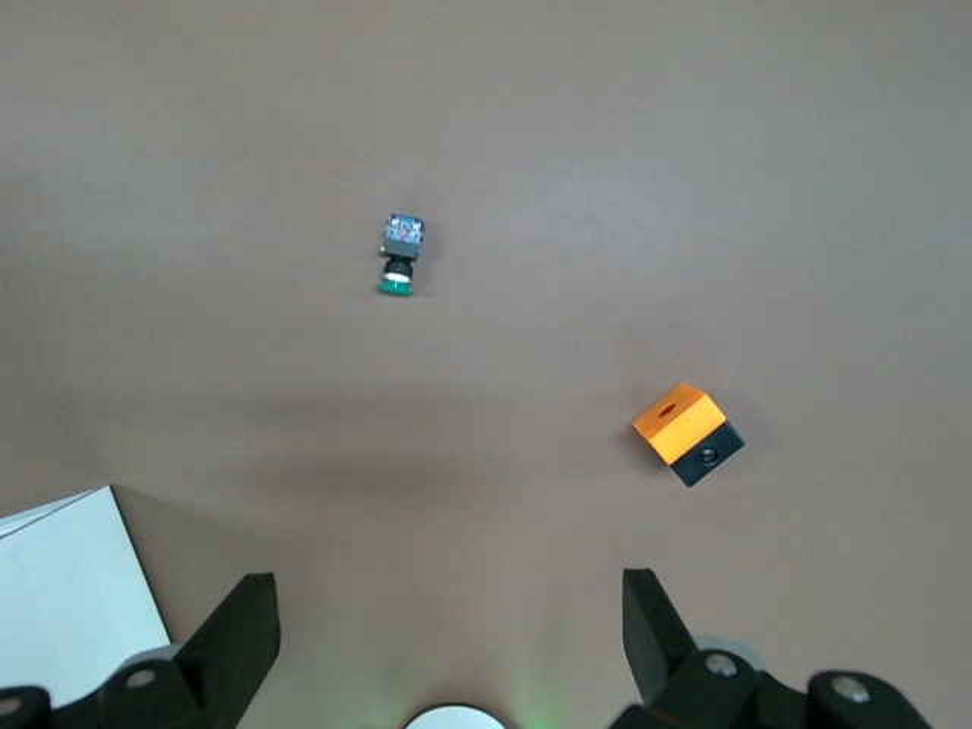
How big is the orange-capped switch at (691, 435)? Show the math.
Actual span ≈ 8.7 cm
Edges: (662, 400), (716, 465)
Span in pixels = √((716 − 662)² + (465 − 400)²) = 85 px
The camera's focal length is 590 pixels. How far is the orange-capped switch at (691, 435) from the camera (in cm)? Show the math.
Depth = focal length × actual span / span in pixels = 590 × 8.7 / 85 = 60.4 cm
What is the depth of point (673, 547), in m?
0.665
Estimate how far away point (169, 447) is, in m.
0.654
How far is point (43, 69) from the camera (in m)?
0.601
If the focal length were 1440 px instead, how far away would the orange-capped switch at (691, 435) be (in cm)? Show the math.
Depth = focal length × actual span / span in pixels = 1440 × 8.7 / 85 = 147.4 cm
